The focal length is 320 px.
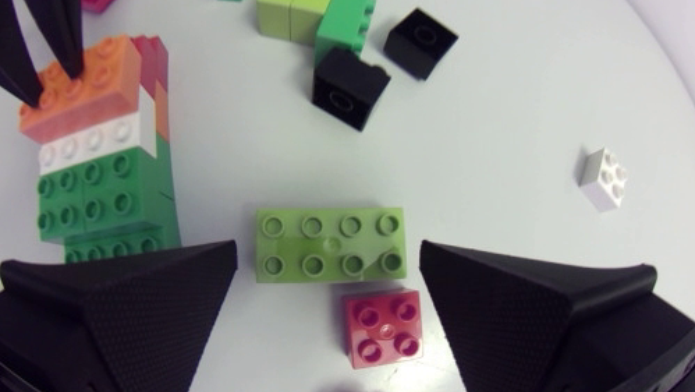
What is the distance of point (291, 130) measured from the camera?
15.8 centimetres

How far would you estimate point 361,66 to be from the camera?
0.447 feet

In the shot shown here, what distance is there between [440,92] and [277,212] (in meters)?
0.118

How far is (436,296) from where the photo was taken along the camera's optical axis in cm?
9.6

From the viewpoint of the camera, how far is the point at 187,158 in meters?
0.147

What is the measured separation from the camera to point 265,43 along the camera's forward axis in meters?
0.167

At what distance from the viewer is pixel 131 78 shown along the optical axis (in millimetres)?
103

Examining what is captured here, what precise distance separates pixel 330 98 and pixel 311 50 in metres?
0.044

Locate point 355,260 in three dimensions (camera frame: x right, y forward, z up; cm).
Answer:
(0.4, 12.8, -2.6)

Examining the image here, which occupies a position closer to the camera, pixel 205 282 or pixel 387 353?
pixel 205 282

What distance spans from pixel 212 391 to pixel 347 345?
71 millimetres

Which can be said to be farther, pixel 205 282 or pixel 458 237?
pixel 458 237

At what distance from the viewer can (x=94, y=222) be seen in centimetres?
9.7

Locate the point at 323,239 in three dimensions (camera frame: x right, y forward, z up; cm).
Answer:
(-1.0, 12.9, -1.8)

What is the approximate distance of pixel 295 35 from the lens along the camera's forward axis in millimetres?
162

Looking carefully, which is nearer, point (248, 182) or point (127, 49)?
point (127, 49)

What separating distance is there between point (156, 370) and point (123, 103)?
0.324 ft

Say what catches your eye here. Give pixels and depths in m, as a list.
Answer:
- small dark-red brick (383,327): 0.124 m
- loose lime-green two-by-four brick (329,233): 0.129 m
- small white brick (606,179): 0.160 m
